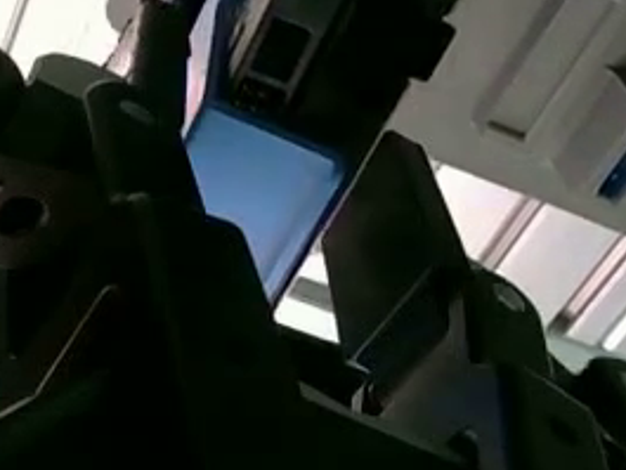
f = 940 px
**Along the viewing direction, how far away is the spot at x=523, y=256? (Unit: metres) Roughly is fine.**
0.34 metres

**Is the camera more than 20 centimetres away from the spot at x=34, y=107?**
no

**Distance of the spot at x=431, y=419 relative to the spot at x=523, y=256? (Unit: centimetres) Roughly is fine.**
24 centimetres

